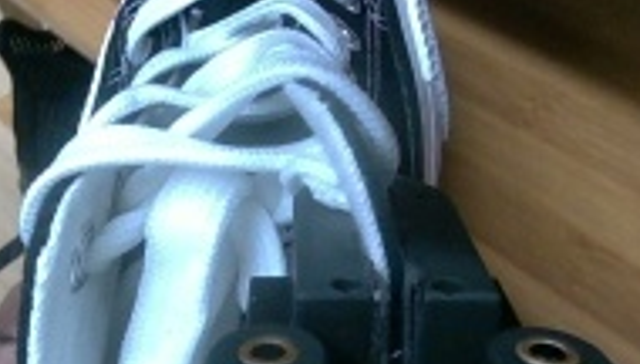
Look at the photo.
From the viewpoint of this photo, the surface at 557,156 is 0.209 metres away.
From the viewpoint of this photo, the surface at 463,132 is 0.217 metres away.
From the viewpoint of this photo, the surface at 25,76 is 0.358 metres away.
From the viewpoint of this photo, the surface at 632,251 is 0.189 metres away.
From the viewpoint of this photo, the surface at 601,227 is 0.194 metres away.
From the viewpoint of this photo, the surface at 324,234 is 0.097 metres away.
